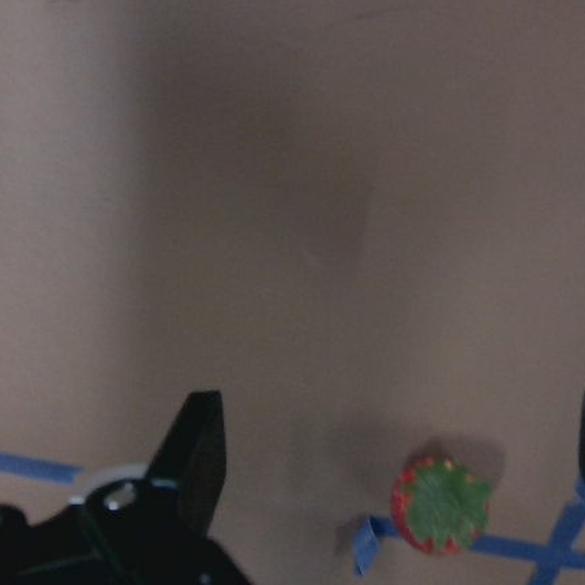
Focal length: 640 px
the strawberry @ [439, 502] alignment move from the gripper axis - 1.5 cm to the right, 4.7 cm down
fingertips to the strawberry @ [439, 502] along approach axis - 3.3 cm
